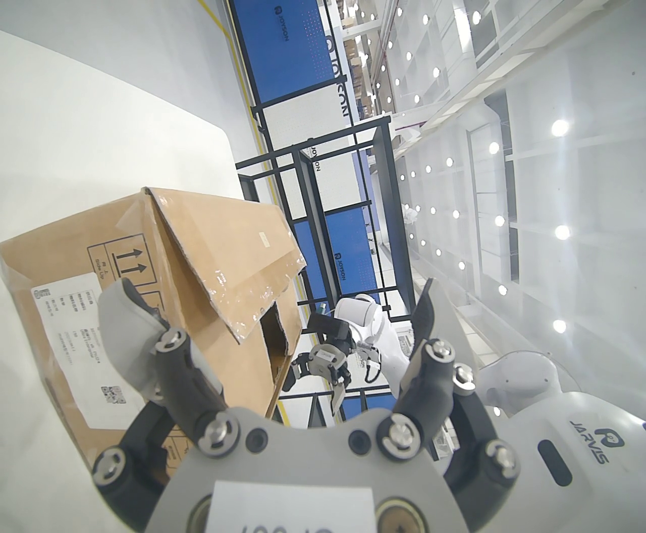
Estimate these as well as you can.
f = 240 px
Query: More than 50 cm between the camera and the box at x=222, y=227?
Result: nope
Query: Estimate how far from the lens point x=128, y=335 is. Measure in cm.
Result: Close to 7.8 cm.
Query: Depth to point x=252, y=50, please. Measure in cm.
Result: That's 270.1 cm.
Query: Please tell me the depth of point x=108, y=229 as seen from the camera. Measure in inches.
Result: I'd say 5.6 in.
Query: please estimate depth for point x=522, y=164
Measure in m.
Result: 3.884 m, roughly.
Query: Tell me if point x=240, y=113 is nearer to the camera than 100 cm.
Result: nope
